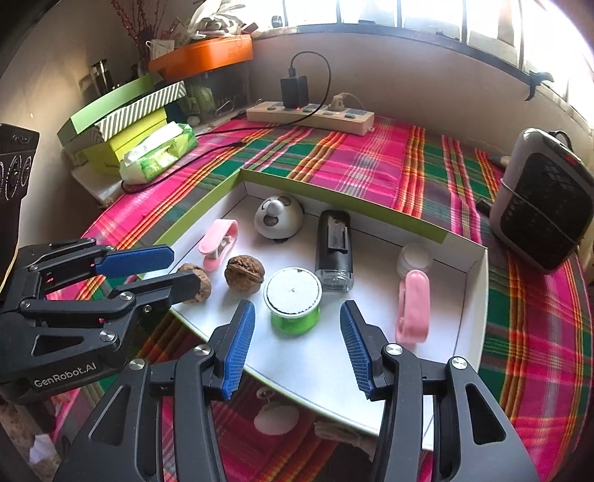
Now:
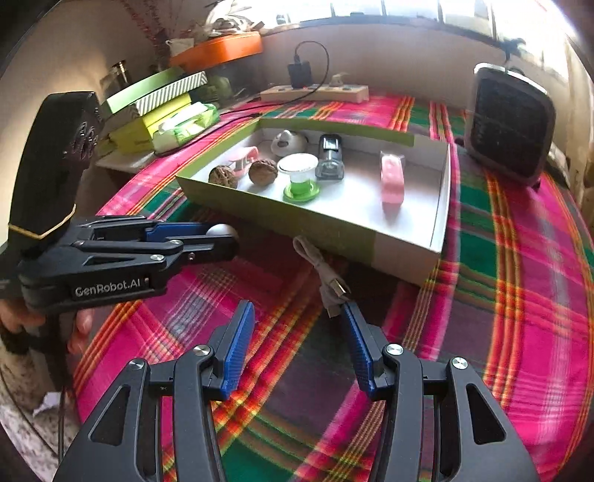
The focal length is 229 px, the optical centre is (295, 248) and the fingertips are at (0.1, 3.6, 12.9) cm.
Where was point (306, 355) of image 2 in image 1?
out of view
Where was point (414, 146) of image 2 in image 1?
[443, 243]
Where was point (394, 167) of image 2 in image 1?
[421, 296]
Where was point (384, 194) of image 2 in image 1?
[406, 336]
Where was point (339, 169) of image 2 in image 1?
[346, 282]
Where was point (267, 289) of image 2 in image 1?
[258, 446]
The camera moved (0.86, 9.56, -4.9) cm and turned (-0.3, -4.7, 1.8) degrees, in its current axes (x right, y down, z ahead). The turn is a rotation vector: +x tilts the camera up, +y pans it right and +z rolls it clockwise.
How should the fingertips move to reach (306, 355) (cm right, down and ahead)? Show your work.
In image 1: out of view, so can't triangulate
Depth by eye ≈ 11.8 cm
Right of the camera ≈ 0.6 cm
Down from the camera ≈ 6.0 cm
From the fingertips = (right, down, depth) − fingertips = (0.6, 6.0, 11.8) − (0.1, 3.6, 12.9) = (0.5, 2.4, -1.1) cm
Between the fingers? no
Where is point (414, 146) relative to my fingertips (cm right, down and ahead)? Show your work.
In image 1: (443, 243)
Lens distortion: too large to triangulate
Depth by eye ≈ 19.4 cm
Right of the camera ≈ 12.2 cm
Down from the camera ≈ -10.5 cm
From the fingertips = (right, down, depth) − fingertips = (12.2, -10.5, 19.4) − (0.1, 3.6, 12.9) = (12.1, -14.1, 6.5) cm
Between the fingers? no
